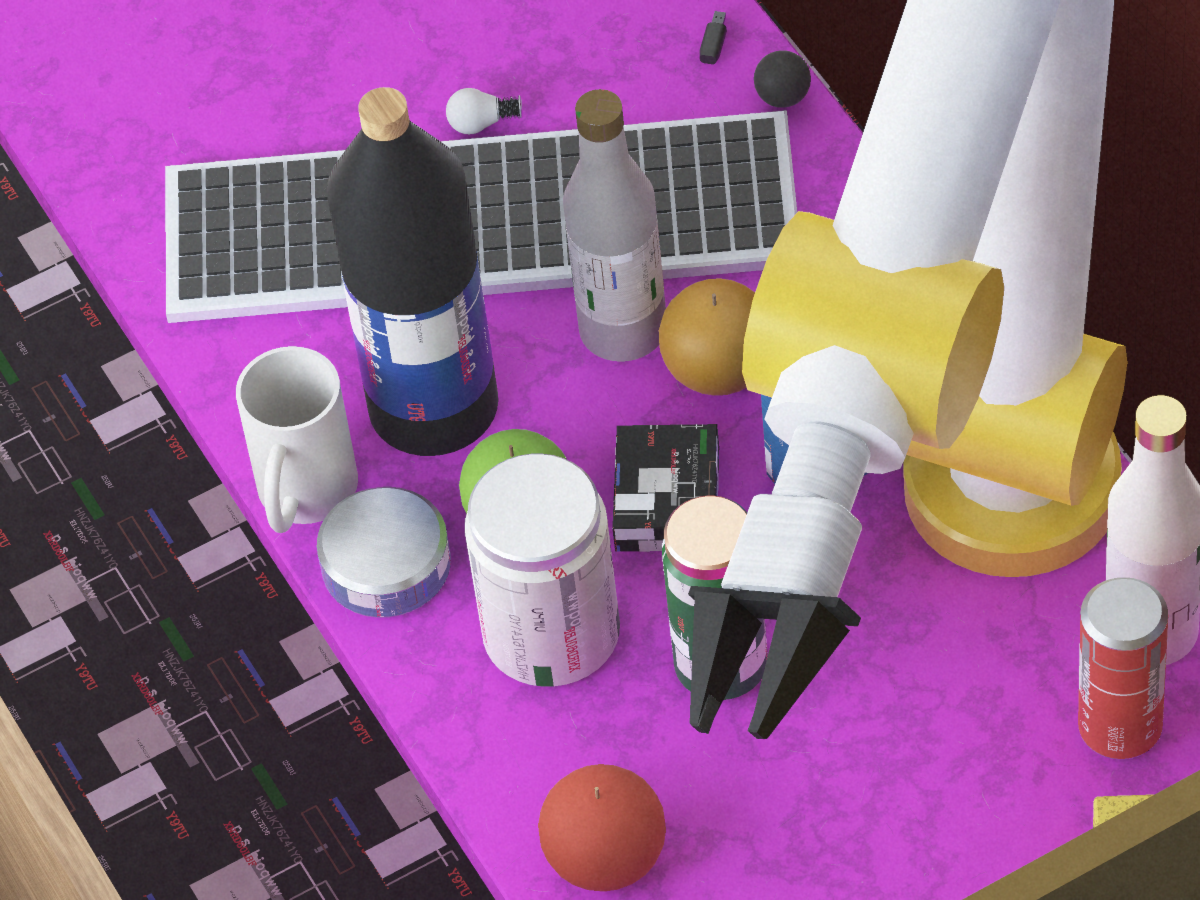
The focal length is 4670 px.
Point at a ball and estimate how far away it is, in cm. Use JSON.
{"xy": [782, 79], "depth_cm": 322.7}
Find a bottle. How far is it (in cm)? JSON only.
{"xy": [612, 237], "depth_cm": 303.0}
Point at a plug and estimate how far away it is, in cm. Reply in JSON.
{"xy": [713, 39], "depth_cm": 328.4}
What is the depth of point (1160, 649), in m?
2.84
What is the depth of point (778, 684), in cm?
252.7
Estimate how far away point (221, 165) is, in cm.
324.5
